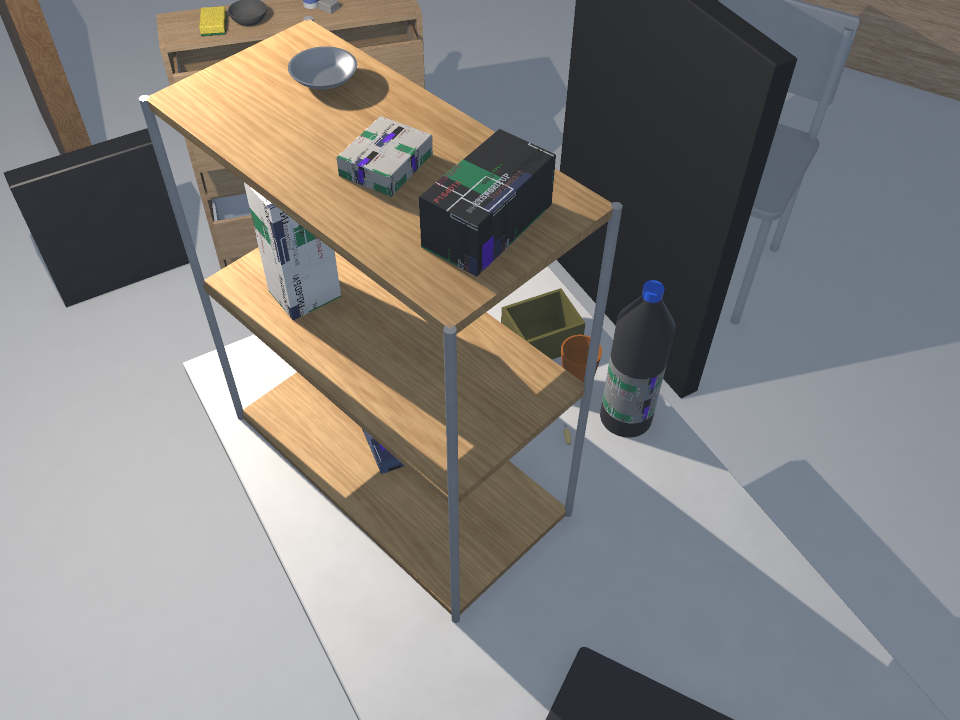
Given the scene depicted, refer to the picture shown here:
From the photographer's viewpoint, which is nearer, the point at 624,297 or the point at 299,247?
the point at 299,247

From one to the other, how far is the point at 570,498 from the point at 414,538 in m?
0.243

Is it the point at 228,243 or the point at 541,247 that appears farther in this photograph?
the point at 228,243

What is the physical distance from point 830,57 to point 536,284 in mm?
1410

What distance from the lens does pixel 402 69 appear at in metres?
2.566

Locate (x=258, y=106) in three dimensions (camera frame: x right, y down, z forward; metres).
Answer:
(-0.258, -0.295, 1.113)

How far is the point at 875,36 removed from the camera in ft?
12.351

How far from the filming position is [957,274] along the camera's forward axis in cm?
315.1

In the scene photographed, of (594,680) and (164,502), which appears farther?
(164,502)

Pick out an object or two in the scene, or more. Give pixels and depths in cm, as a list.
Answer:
- bottle (637,363): 144.0 cm
- box (385,155): 101.5 cm

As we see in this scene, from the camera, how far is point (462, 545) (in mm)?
1439

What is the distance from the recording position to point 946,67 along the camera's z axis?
370.7cm

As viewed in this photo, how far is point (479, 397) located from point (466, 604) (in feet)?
1.110

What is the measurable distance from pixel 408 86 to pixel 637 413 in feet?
2.174

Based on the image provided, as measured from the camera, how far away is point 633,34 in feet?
7.622

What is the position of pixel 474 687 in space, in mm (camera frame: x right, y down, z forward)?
(-8, 450, 1315)

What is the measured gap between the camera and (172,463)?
2.645m

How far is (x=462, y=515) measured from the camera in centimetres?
147.2
